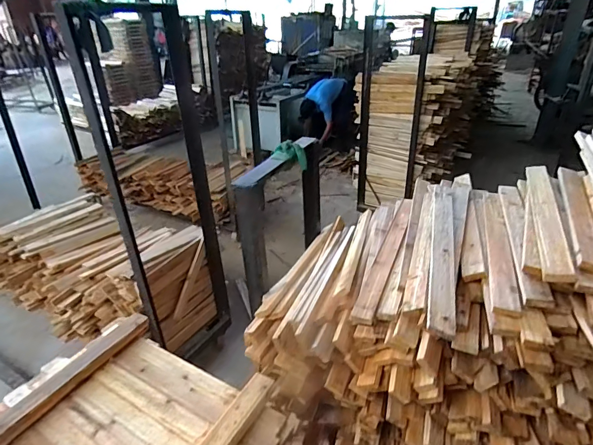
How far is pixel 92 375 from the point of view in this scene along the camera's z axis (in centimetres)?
80.9

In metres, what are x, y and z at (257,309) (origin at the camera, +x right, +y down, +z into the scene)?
(-0.096, 0.218, 0.956)

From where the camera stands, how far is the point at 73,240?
2239mm

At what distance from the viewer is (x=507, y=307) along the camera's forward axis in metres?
0.630

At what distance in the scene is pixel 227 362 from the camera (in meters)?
2.167

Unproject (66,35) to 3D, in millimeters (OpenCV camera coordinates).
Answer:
(-704, -572, 1170)

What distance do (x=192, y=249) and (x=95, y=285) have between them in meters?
0.495

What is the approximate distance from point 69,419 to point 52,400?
5.3 cm

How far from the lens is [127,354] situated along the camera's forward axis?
859 mm

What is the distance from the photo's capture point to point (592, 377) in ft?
2.023

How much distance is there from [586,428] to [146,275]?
1.516m

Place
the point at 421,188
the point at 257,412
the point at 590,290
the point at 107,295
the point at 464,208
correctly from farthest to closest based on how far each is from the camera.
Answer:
the point at 107,295, the point at 421,188, the point at 464,208, the point at 257,412, the point at 590,290

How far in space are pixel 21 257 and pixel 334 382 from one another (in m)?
2.106

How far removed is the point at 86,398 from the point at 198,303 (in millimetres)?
1187

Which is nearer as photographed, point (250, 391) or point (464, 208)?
point (250, 391)

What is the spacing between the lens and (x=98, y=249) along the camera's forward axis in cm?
209.2

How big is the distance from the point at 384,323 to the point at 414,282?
0.325 ft

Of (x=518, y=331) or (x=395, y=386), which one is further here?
(x=395, y=386)

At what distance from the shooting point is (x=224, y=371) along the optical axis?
2152 millimetres

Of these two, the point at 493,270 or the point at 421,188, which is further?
the point at 421,188

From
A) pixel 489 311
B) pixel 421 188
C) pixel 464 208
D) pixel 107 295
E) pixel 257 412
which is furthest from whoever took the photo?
pixel 107 295

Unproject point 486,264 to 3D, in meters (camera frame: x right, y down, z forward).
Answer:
(0.370, 0.081, 0.744)

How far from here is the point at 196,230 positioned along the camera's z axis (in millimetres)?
1931
